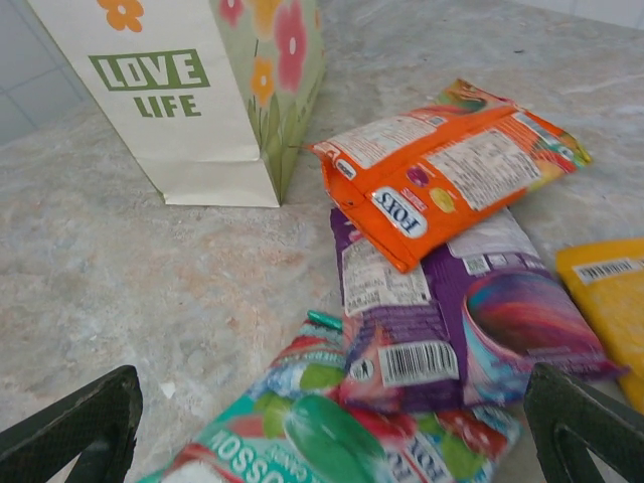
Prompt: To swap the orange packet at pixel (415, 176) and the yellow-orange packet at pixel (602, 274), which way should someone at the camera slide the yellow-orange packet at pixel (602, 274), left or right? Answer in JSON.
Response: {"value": "left"}

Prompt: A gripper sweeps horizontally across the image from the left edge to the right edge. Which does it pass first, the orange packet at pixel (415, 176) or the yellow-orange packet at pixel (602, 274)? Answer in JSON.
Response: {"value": "the orange packet"}

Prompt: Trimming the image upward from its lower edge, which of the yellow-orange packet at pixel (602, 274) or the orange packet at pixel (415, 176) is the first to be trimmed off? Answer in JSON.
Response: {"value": "the yellow-orange packet"}

